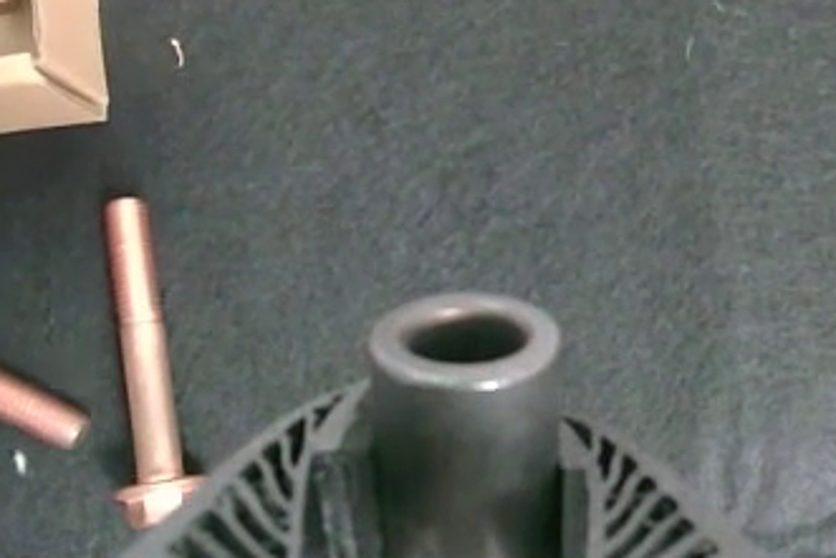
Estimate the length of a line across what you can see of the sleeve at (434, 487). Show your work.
Actual span ~ 2.1 cm
Endpoints: (364, 487), (561, 487)
Span in the image = 561 - 364 = 197 px
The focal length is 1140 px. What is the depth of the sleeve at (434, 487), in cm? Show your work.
Distance from the camera = focal length * actual span / span in the image = 1140 * 2.1 / 197 = 12.2 cm
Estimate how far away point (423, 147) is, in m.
0.262
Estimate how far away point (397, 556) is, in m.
0.123
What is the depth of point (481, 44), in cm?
26.4
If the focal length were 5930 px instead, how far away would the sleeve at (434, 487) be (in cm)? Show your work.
Distance from the camera = focal length * actual span / span in the image = 5930 * 2.1 / 197 = 63.2 cm
